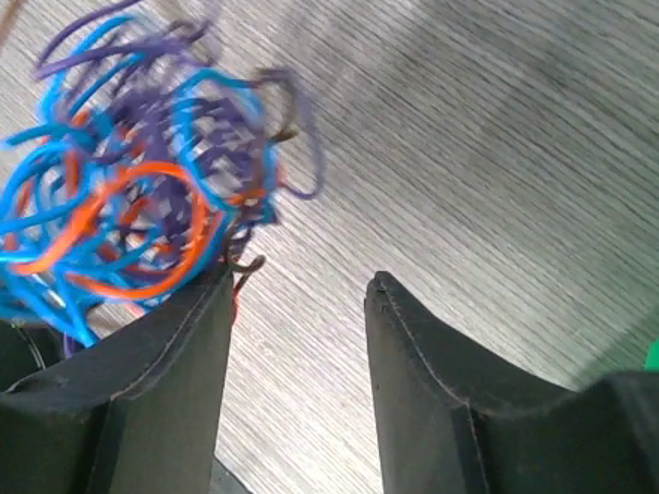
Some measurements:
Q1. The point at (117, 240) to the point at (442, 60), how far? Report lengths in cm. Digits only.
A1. 9.2

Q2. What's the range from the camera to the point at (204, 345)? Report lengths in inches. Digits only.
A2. 4.4

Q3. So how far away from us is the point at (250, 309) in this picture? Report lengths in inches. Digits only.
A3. 9.0

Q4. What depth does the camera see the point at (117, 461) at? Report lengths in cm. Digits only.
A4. 6.3

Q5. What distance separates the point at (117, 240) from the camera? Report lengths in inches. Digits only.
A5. 5.0

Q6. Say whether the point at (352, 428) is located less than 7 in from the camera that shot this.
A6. No.

